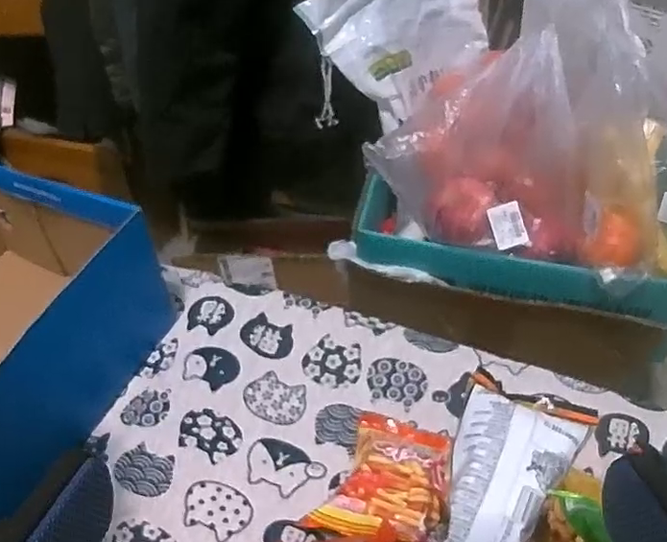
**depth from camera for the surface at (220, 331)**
The depth is 42.3 centimetres.

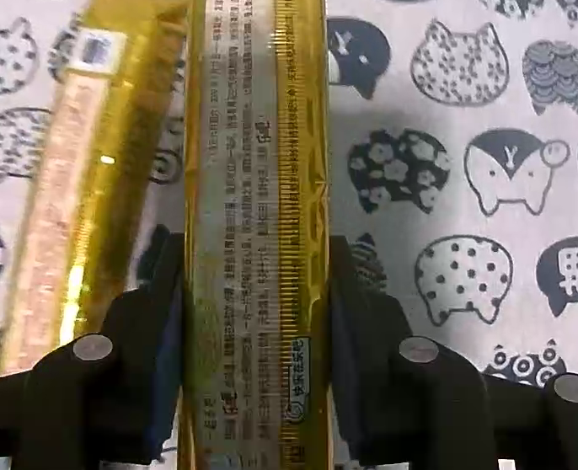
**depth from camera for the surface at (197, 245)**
The depth is 10.0 centimetres.

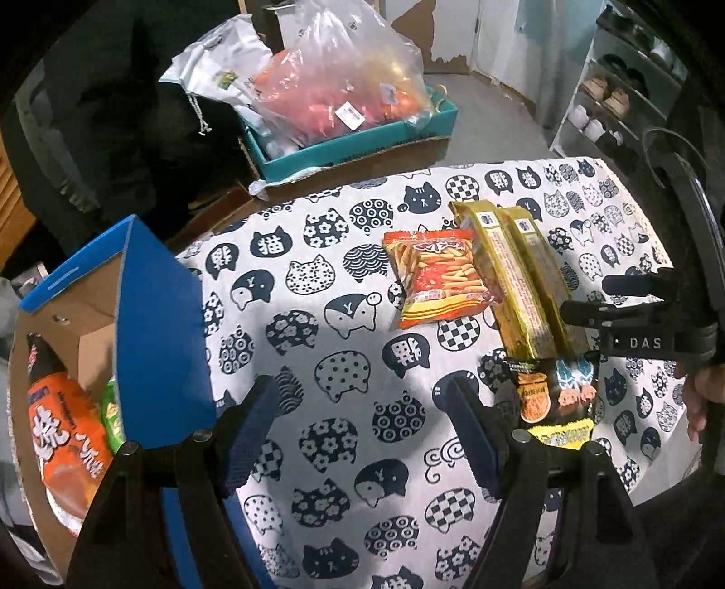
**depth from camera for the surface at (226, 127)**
The depth is 37.5 centimetres.

